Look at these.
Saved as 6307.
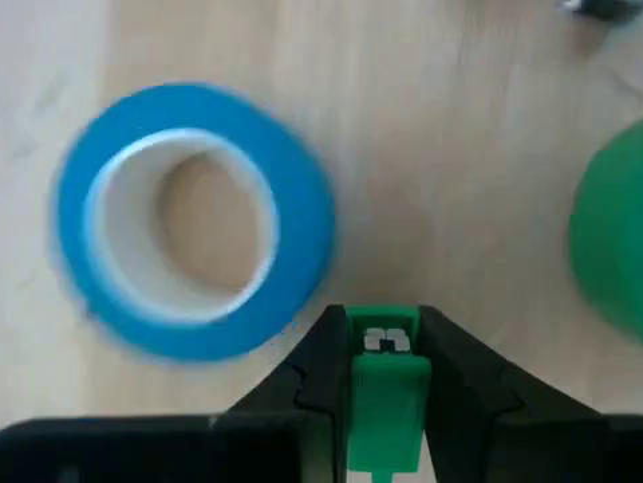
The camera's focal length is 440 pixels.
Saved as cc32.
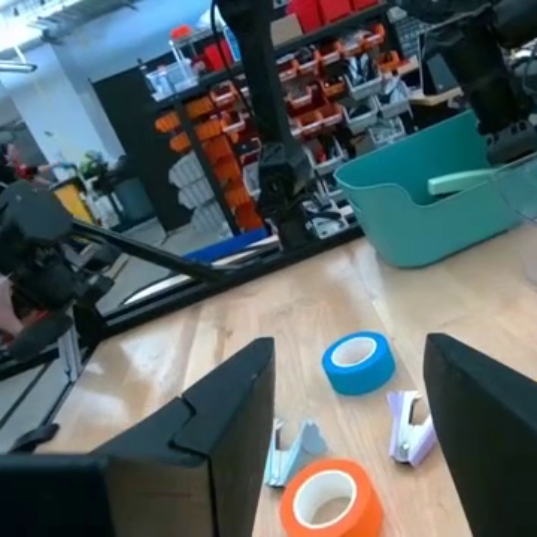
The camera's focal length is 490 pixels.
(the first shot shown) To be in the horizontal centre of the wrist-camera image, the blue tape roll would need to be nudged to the right.
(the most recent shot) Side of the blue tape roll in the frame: right.
